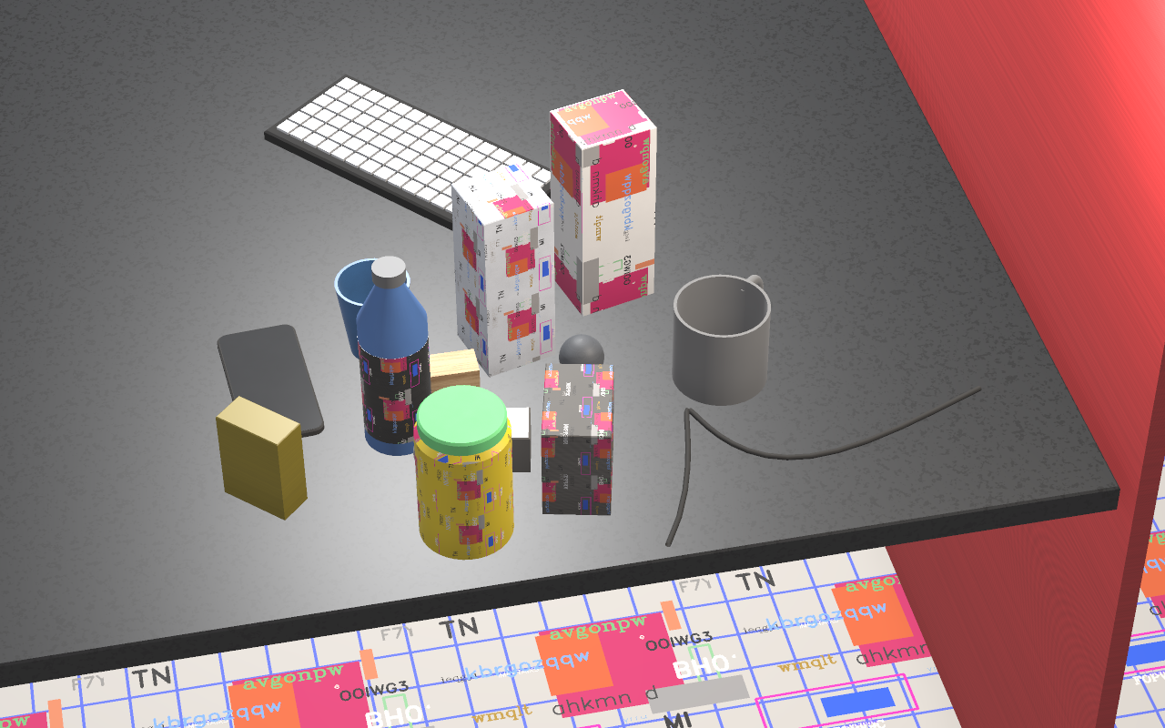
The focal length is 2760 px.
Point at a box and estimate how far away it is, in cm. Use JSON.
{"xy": [577, 439], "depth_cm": 241.0}
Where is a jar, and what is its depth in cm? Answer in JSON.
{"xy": [464, 472], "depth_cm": 235.3}
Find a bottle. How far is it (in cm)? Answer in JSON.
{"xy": [392, 358], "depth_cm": 245.3}
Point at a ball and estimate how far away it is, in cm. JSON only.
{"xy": [582, 350], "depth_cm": 258.0}
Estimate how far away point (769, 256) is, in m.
2.75
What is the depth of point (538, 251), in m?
2.54
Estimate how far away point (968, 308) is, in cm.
268.6
